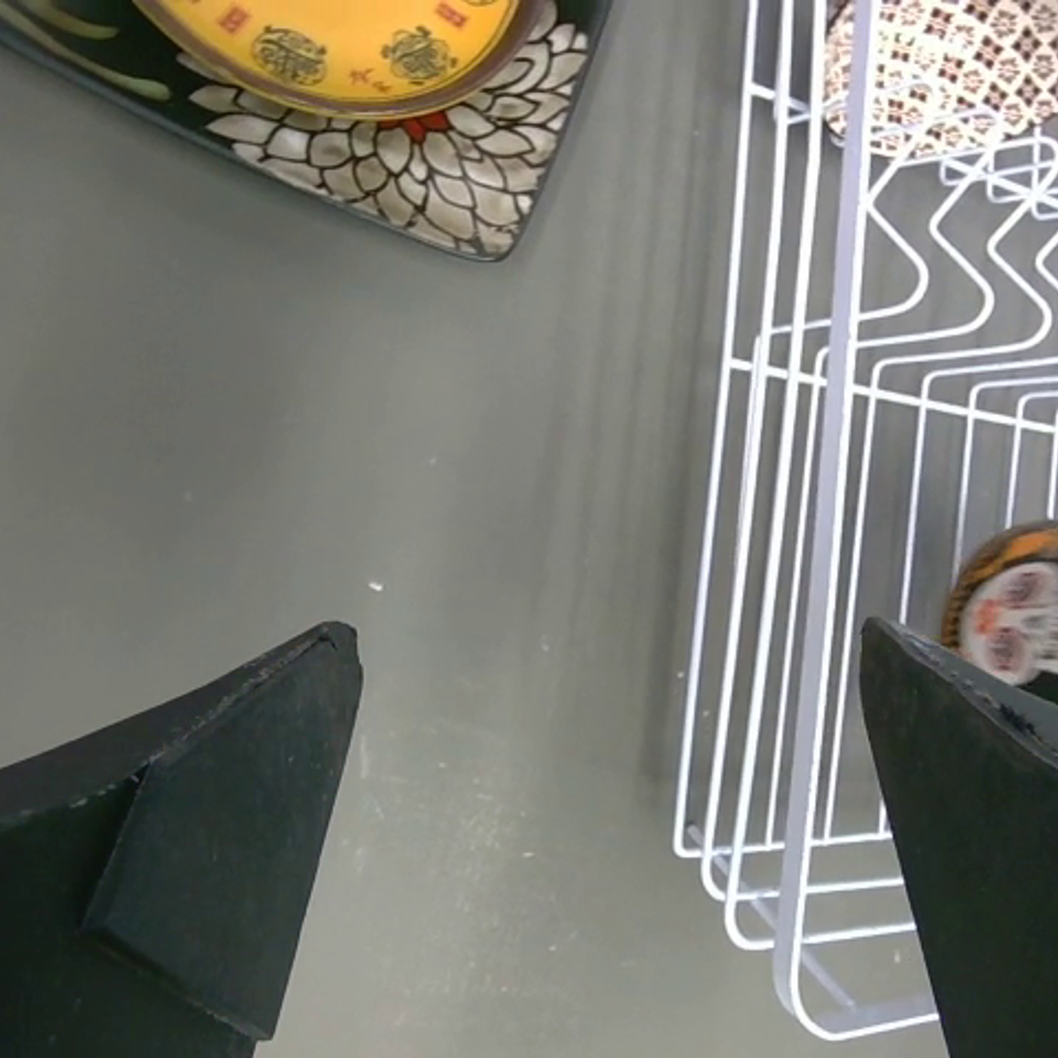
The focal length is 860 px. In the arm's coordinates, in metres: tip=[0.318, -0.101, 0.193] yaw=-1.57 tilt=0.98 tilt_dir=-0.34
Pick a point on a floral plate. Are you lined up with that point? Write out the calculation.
Floral plate: pixel (448, 177)
Going straight down, the gripper lands at: (393, 598)
Error right in the image: about 0.012 m
Error up in the image: about 0.145 m
Image right, in the arm's axes = (cos(yaw), sin(yaw)) = (cos(-1.57), sin(-1.57)) = (0.001, -1.000)
Image up, in the arm's axes = (-sin(yaw), cos(yaw)) = (1.000, 0.001)
Move = error right * image right + error up * image up = 0.012 * (0.001, -1.000) + 0.145 * (1.000, 0.001) = (0.145, -0.012) m
Goal = tip + move = (0.318, -0.101) + (0.145, -0.012) = (0.463, -0.113) m
Distance to move = sqrt(0.145^2 + (-0.012)^2) = 0.145 m
Lined up (within 0.02 m)? 0.145 >= 0.02, so no
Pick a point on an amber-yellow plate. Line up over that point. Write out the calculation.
Amber-yellow plate: pixel (327, 56)
Going straight down, the gripper lands at: (393, 598)
Error right in the image: about -0.029 m
Error up in the image: about 0.179 m
Image right, in the arm's axes = (cos(yaw), sin(yaw)) = (cos(-1.57), sin(-1.57)) = (0.001, -1.000)
Image up, in the arm's axes = (-sin(yaw), cos(yaw)) = (1.000, 0.001)
Move = error right * image right + error up * image up = -0.029 * (0.001, -1.000) + 0.179 * (1.000, 0.001) = (0.179, 0.029) m
Goal = tip + move = (0.318, -0.101) + (0.179, 0.029) = (0.497, -0.072) m
Distance to move = sqrt(0.179^2 + 0.029^2) = 0.181 m
Lined up to begin with (within 0.02 m)? 0.181 >= 0.02, so no
